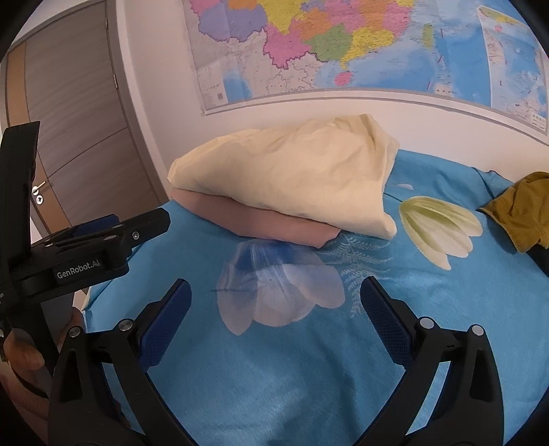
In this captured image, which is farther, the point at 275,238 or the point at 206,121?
the point at 206,121

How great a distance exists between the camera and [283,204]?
22.6cm

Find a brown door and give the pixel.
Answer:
(69, 113)

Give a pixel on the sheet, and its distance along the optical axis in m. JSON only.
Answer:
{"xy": [274, 377], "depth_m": 0.126}

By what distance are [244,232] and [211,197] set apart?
0.314 ft

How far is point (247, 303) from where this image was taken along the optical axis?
0.190m

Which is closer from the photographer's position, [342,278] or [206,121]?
[342,278]

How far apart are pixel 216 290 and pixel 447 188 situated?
0.359 m

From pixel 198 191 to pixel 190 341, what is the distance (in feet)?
0.834

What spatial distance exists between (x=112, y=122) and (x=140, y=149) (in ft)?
0.860

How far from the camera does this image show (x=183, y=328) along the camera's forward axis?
0.573ft

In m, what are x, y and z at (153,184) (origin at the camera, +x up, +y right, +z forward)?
(0.248, -0.771, 1.190)

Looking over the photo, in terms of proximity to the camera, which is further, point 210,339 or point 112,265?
point 210,339

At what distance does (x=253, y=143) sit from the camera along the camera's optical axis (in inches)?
12.30

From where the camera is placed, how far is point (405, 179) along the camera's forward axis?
29.7 cm

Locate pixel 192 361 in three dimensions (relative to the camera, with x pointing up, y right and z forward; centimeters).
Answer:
(-11.9, -7.0, 14.4)

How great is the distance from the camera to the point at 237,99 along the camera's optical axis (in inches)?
18.73

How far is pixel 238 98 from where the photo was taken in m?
0.473

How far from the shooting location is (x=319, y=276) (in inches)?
7.79
